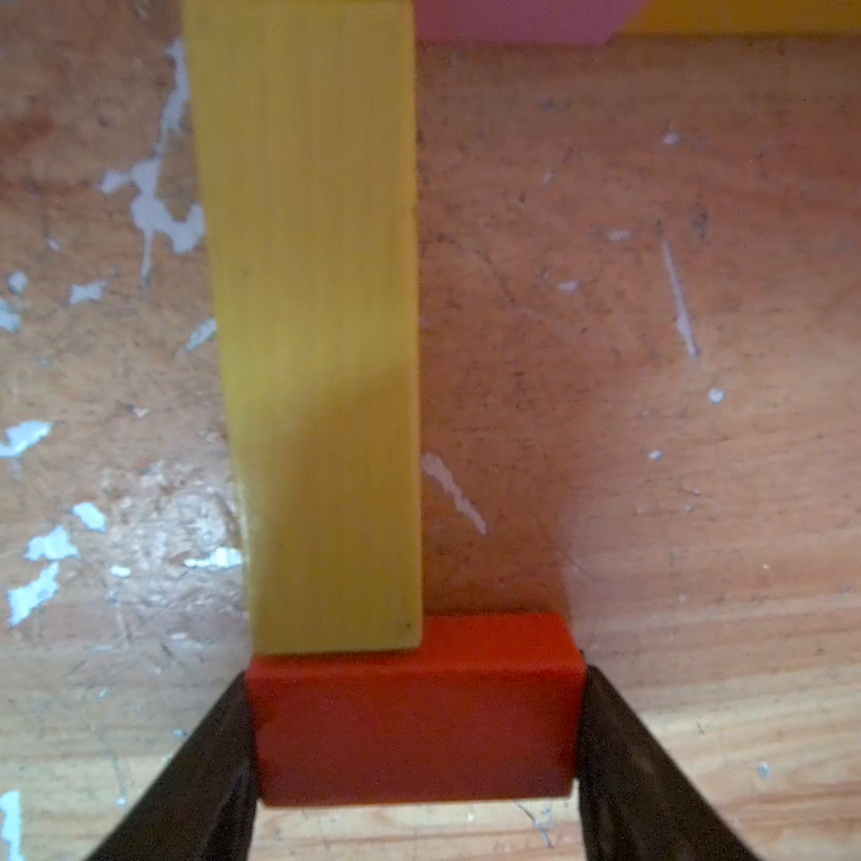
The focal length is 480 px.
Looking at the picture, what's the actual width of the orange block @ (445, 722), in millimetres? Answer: It measures about 28 millimetres.
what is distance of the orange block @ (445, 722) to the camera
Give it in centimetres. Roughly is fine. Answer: Maybe 9 centimetres.
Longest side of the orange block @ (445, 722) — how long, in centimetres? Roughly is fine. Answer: Looks like 6 centimetres.
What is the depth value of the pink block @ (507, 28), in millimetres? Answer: Approximately 74 millimetres.
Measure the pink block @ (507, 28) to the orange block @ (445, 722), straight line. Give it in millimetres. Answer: Approximately 107 millimetres.
